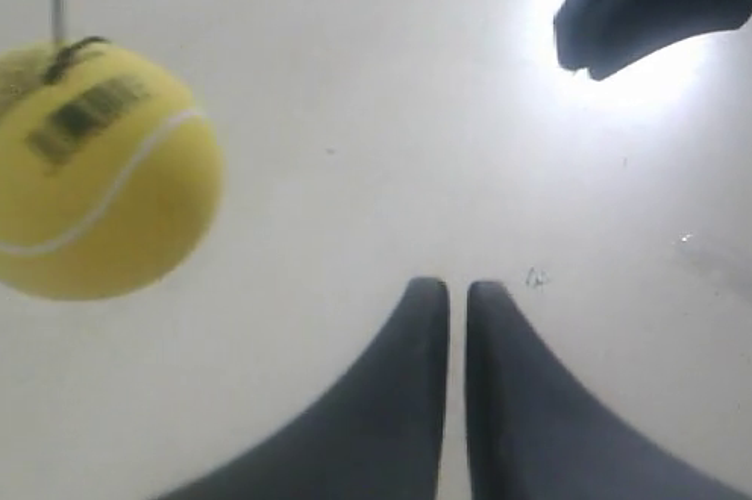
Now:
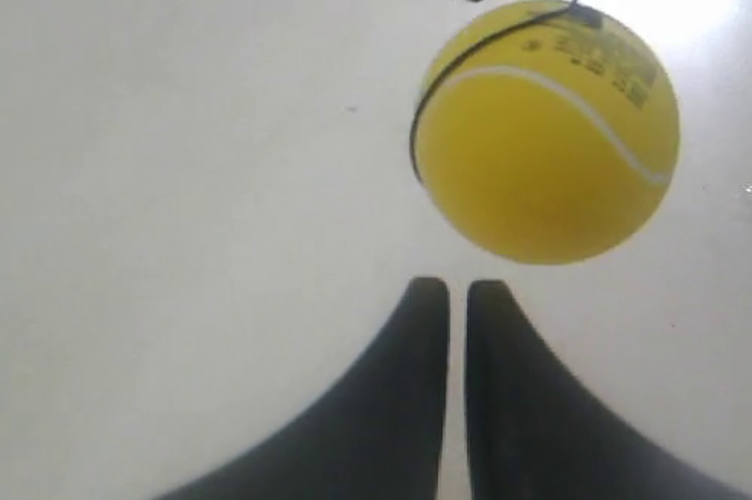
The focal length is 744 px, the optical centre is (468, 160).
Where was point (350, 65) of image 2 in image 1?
[333, 109]
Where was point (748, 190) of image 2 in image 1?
[683, 239]
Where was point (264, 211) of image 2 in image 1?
[245, 234]
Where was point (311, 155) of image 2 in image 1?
[291, 187]
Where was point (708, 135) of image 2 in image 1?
[652, 188]
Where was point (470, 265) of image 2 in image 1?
hidden
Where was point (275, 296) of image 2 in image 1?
[249, 309]
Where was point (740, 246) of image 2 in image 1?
[671, 287]
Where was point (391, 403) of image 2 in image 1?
on the gripper
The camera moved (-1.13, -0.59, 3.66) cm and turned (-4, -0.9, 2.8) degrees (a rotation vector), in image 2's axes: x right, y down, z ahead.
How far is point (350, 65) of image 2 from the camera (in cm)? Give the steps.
In image 1: (333, 109)
Lens distortion: small
With the camera's turn undone = (333, 109) rotated by (4, 0.9, -2.8) degrees = (341, 63)
Disparity in x = 341 - 350 = -9 px, too small to triangulate
Estimated depth ≈ 37.1 cm
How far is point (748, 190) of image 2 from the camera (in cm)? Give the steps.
In image 1: (683, 239)
Lens distortion: small
With the camera's turn undone = (683, 239) rotated by (4, 0.9, -2.8) degrees = (697, 176)
Disparity in x = 697 - 748 = -51 px
Pixels from centre = 697 - 468 = 229 px
Depth = (focal length * move right - pixels from centre * move ahead) / disparity = (744 * (-1.13) - 229 * 3.66) / (-51) = (-840.72 - 838.14) / (-51) = -1678.86 / (-51) = 32.9 cm
